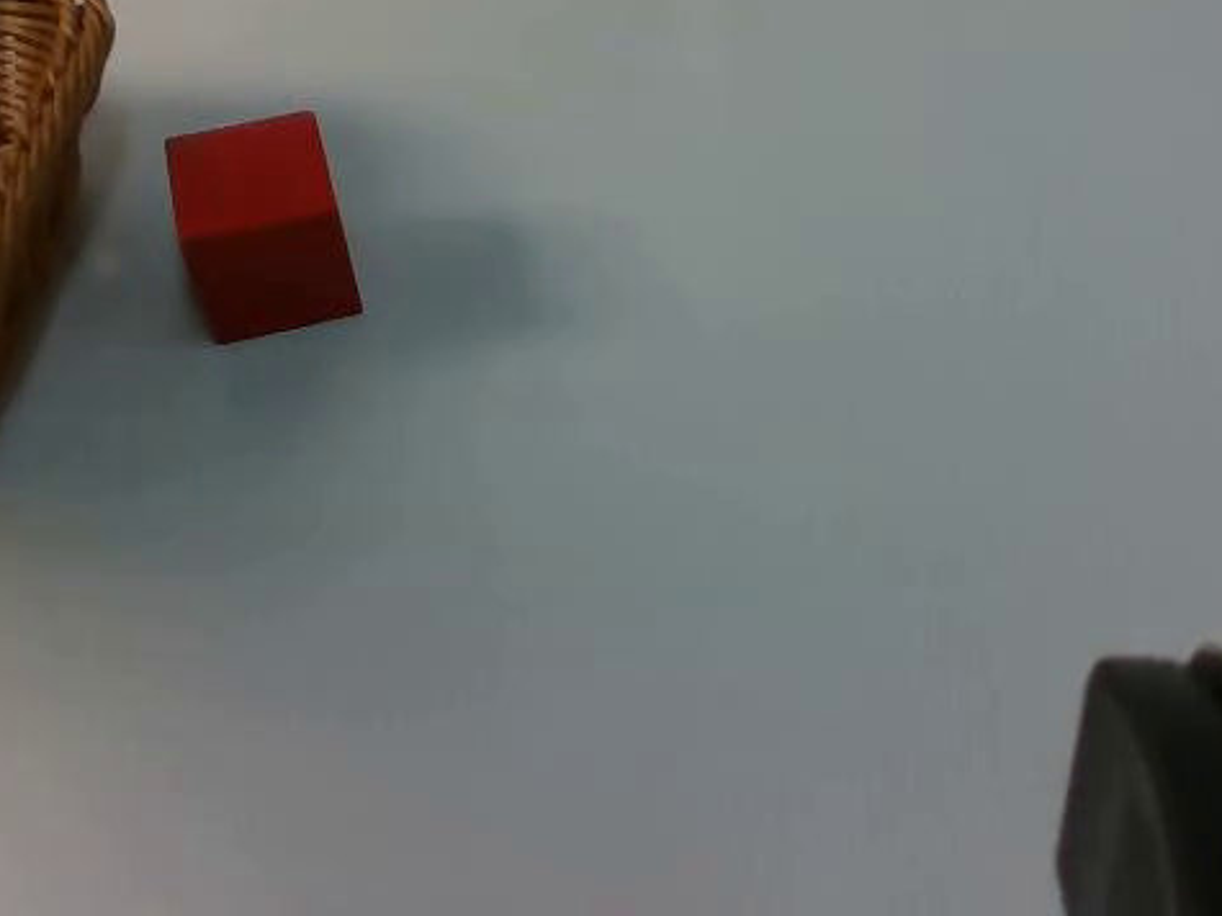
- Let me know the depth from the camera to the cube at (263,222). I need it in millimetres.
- 479mm
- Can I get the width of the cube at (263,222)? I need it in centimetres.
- 4.9cm
